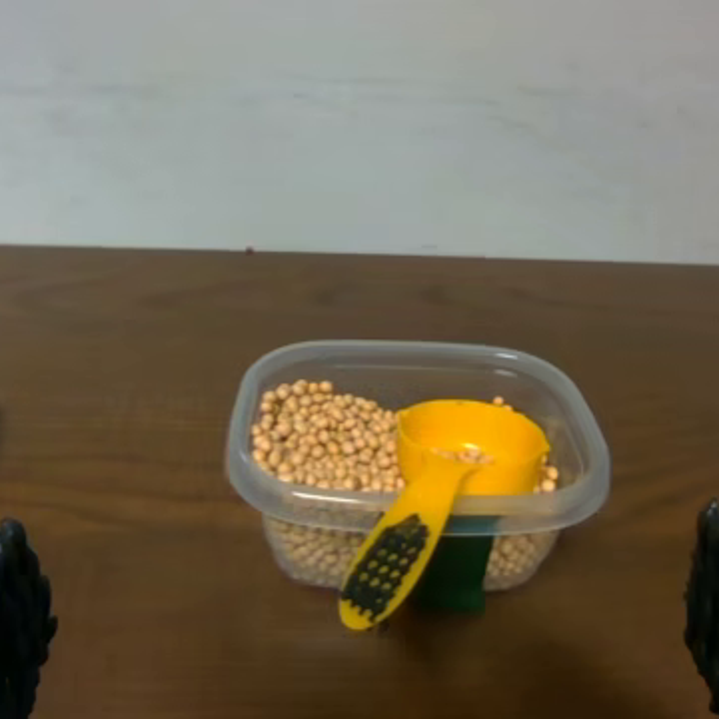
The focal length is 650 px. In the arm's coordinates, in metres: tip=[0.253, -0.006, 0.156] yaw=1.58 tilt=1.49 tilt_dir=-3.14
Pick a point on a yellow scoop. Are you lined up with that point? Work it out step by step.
Yellow scoop: pixel (470, 442)
Where the gripper would land if lowered vertically: below the image
Offset right in the image ≈ 0.059 m
Offset up in the image ≈ 0.184 m
Image right, in the arm's axes = (cos(yaw), sin(yaw)) = (cos(1.58), sin(1.58)) = (-0.009, 1.000)
Image up, in the arm's axes = (-sin(yaw), cos(yaw)) = (-1.000, -0.009)
Move = offset right × image right + offset up × image up = 0.059 × (-0.009, 1.000) + 0.184 × (-1.000, -0.009) = (-0.185, 0.057) m
Target = tip + move = (0.253, -0.006) + (-0.185, 0.057) = (0.068, 0.051) m
Length of the move = √((-0.185)² + 0.057²) = 0.194 m
Lined up (within 0.02 m)? 0.194 ≥ 0.02, so no
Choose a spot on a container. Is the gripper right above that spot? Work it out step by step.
Container: pixel (400, 372)
Where the gripper would land if lowered vertically: below the image
Offset right in the image ≈ 0.026 m
Offset up in the image ≈ 0.218 m
Image right, in the arm's axes = (cos(yaw), sin(yaw)) = (cos(1.58), sin(1.58)) = (-0.009, 1.000)
Image up, in the arm's axes = (-sin(yaw), cos(yaw)) = (-1.000, -0.009)
Move = offset right × image right + offset up × image up = 0.026 × (-0.009, 1.000) + 0.218 × (-1.000, -0.009) = (-0.218, 0.024) m
Target = tip + move = (0.253, -0.006) + (-0.218, 0.024) = (0.035, 0.018) m
Length of the move = √((-0.218)² + 0.024²) = 0.219 m
Lined up (within 0.02 m)? 0.219 ≥ 0.02, so no
